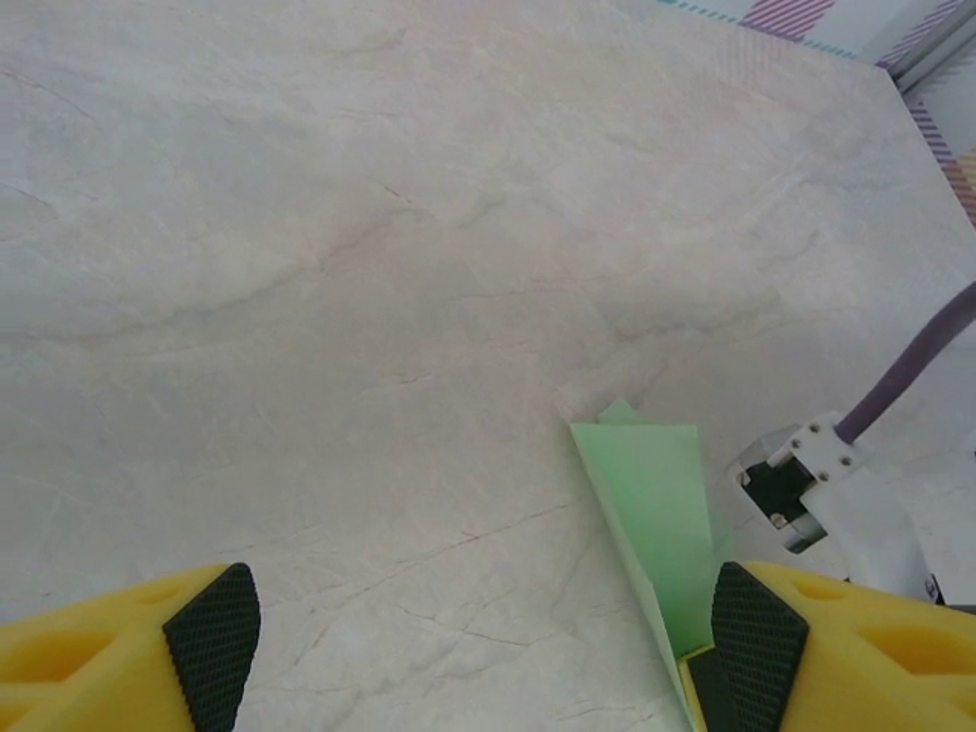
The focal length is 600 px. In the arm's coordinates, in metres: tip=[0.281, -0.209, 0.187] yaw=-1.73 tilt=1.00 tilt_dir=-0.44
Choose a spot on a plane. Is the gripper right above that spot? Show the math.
Plane: pixel (656, 505)
Going straight down, the gripper lands at: (312, 650)
Gap right in the image ≈ 0.153 m
Gap up in the image ≈ 0.065 m
Image right, in the arm's axes = (cos(yaw), sin(yaw)) = (cos(-1.73), sin(-1.73)) = (-0.159, -0.987)
Image up, in the arm's axes = (-sin(yaw), cos(yaw)) = (0.987, -0.159)
Move = gap right × image right + gap up × image up = 0.153 × (-0.159, -0.987) + 0.065 × (0.987, -0.159) = (0.040, -0.161) m
Target = tip + move = (0.281, -0.209) + (0.040, -0.161) = (0.321, -0.370) m
Distance to move = √(0.040² + (-0.161)²) = 0.166 m
Lined up (within 0.02 m)? 0.166 ≥ 0.02, so no
